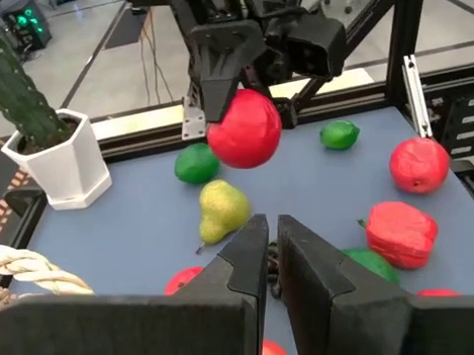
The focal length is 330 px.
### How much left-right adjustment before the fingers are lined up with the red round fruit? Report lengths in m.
0.007 m left

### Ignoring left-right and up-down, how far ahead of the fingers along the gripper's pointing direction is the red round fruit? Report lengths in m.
Around 0.160 m

